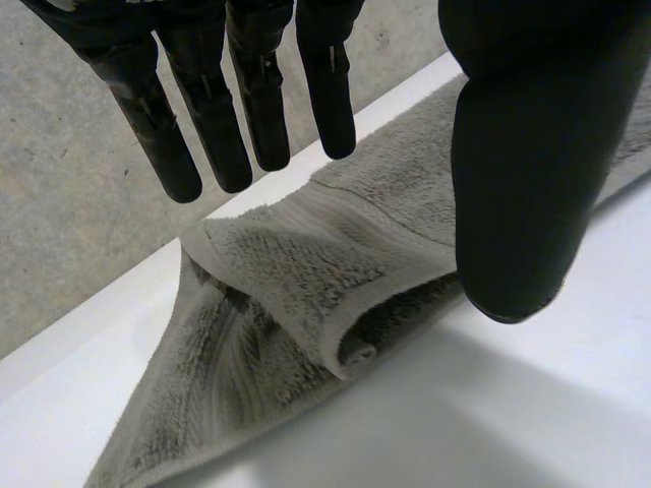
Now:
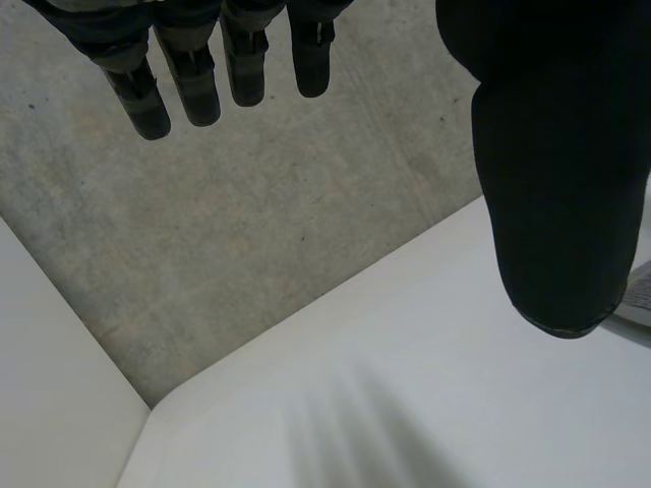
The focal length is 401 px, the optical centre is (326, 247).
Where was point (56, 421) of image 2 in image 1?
out of view
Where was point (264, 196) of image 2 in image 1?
[57, 110]
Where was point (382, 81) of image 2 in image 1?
out of view
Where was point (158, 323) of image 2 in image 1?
out of view
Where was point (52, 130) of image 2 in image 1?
out of view
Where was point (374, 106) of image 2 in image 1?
out of view
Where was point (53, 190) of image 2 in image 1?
out of view
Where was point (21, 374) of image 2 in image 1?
out of view
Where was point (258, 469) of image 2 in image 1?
out of view
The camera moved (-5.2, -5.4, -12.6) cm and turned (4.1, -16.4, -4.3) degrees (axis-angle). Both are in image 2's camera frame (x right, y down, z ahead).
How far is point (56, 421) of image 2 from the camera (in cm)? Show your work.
In image 1: out of view, so can't triangulate
Depth by eye ≈ 44.4 cm
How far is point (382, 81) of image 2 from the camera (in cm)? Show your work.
In image 1: out of view, so can't triangulate
Depth by eye ≈ 65.3 cm
